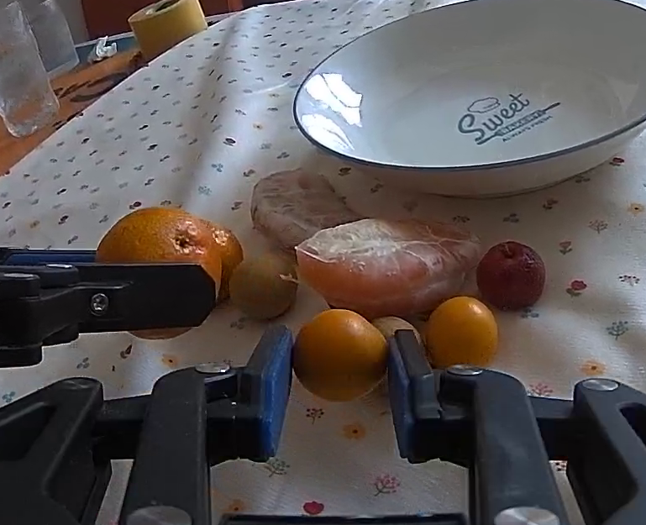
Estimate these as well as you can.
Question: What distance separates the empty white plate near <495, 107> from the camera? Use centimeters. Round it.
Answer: 33 centimeters

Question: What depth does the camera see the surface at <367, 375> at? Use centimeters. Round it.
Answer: 14 centimeters

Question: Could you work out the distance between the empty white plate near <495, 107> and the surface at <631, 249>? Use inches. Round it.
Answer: 5 inches

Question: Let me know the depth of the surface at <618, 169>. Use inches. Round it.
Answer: 10 inches

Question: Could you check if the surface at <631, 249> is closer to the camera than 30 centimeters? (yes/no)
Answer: yes

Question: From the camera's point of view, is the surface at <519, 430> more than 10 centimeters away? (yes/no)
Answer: no

